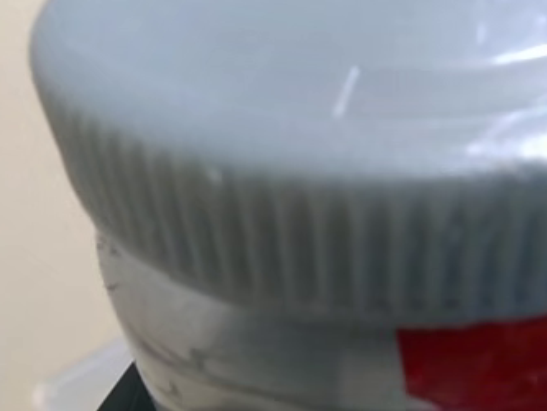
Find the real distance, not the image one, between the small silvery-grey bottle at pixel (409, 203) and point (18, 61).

44.1 cm

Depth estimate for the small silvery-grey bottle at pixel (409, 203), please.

4.5 cm

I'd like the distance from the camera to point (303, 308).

5.2 cm

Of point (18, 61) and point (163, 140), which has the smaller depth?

Point (163, 140)

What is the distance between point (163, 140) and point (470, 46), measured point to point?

2.5 cm

